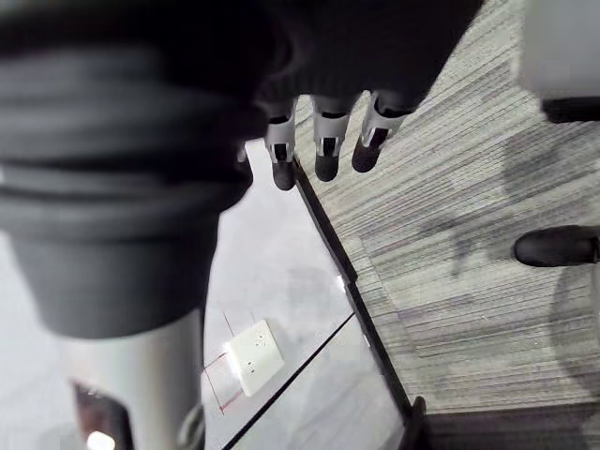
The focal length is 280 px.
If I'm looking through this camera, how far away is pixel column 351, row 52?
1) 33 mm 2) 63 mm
2

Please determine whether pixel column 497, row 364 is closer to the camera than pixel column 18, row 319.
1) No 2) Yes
1

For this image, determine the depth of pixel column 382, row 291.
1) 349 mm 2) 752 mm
2

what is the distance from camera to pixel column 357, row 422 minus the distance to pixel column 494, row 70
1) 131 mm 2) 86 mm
2

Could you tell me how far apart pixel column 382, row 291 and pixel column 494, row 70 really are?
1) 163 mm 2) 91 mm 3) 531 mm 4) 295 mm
3

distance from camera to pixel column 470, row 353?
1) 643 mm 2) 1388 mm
1

